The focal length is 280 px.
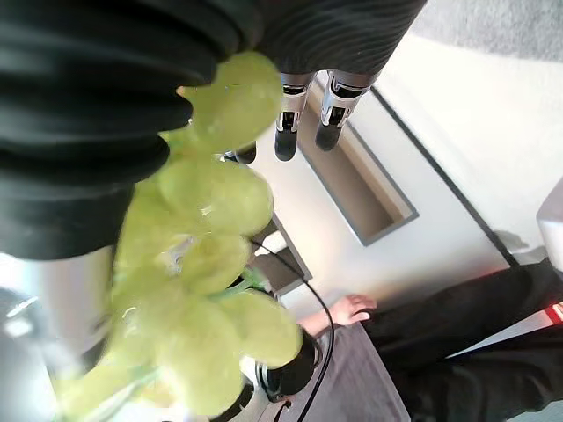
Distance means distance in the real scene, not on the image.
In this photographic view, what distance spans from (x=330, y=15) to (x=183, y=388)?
0.434 feet

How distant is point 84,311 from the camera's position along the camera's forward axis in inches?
3.29

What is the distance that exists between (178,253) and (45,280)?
57 millimetres

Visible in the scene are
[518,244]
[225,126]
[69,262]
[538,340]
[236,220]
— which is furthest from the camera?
[518,244]

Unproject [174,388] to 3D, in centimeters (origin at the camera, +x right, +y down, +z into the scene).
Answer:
(-3.8, 6.7, 11.4)

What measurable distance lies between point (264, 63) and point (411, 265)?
51.37 inches

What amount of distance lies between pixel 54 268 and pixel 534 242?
147.5 cm

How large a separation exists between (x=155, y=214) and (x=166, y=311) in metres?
0.040

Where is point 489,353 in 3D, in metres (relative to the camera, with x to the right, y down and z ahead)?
(0.701, 0.403, 0.869)

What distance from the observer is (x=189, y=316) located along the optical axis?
0.117m

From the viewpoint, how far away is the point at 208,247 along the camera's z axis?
0.126 metres

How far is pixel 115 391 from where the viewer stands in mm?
120

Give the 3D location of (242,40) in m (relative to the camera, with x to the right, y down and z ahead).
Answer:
(-0.006, -0.044, 0.066)

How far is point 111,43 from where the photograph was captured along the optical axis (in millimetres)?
44

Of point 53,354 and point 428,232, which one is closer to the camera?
point 53,354

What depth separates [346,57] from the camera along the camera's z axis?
8.0 centimetres

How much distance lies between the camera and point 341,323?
3.273 ft

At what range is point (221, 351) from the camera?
0.388 ft

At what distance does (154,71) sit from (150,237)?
6.9 centimetres

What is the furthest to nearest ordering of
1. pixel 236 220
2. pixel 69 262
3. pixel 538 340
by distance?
pixel 538 340 > pixel 236 220 > pixel 69 262

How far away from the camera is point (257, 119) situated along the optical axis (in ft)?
0.307

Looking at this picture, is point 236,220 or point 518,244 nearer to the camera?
point 236,220
